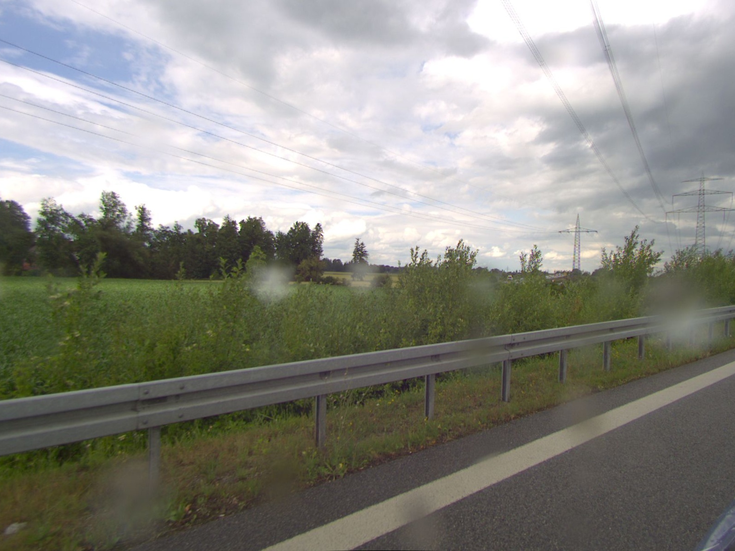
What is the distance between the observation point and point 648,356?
25.8 ft

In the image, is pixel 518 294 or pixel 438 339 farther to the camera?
pixel 518 294

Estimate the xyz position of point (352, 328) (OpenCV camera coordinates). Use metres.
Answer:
(-0.23, 0.83, 7.43)

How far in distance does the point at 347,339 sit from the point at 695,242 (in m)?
29.2

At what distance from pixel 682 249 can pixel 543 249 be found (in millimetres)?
18461

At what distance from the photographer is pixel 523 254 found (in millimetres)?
14232

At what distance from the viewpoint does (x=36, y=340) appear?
82.5ft

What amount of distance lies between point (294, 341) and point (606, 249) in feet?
53.4

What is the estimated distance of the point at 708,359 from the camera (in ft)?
25.1

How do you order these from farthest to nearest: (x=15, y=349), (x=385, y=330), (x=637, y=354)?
(x=15, y=349), (x=637, y=354), (x=385, y=330)

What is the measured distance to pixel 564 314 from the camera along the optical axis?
11.0 metres

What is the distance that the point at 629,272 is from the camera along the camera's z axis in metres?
16.4

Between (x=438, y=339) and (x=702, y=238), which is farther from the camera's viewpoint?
(x=702, y=238)

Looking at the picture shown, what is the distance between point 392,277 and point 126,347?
24.7 feet

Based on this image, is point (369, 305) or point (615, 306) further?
point (615, 306)

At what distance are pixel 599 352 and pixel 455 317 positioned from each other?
2.80 m

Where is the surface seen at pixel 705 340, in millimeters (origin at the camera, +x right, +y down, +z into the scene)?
(7438, 1381, 9751)

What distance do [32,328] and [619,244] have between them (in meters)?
33.1

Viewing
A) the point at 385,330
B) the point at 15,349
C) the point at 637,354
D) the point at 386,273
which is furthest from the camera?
the point at 15,349

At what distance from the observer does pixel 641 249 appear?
58.3ft

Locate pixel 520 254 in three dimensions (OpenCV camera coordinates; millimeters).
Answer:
(4828, -639, 14119)

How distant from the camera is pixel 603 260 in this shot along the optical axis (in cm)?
1844

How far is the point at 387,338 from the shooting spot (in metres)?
7.02
